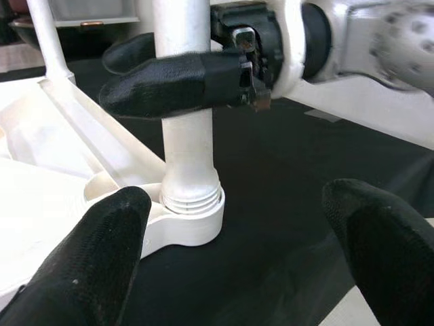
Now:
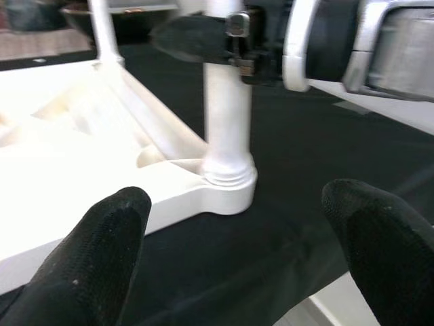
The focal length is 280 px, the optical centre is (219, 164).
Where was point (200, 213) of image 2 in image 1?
[164, 247]
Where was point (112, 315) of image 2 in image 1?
on the gripper
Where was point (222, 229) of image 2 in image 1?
[191, 262]
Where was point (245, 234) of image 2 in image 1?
[217, 266]
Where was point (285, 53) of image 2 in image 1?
moved
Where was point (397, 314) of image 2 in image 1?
on the gripper
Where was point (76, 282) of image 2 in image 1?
on the gripper
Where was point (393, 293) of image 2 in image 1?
on the gripper
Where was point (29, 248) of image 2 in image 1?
out of view
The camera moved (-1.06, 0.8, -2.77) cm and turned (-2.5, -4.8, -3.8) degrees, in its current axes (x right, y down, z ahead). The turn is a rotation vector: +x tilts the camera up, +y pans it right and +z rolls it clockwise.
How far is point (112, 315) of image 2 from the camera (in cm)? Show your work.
Match in image 1: it moves with the camera, so can't triangulate
Depth by eye ≈ 6.6 cm
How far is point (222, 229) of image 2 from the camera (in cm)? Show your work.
Match in image 1: (191, 262)
Lens distortion: small
Corrected for the turn = (191, 262) rotated by (2.5, 4.8, 3.8) degrees = (209, 247)
Parallax in y = 247 - 229 = 18 px
Pixels from centre = 247 - 164 = 83 px
Depth = (focal length × move down - pixels from centre × move ahead) / parallax = (280 × 0.8 - 83 × (-2.77)) / 18 = (224 - (-229.91)) / 18 = 453.91 / 18 = 25.2 cm
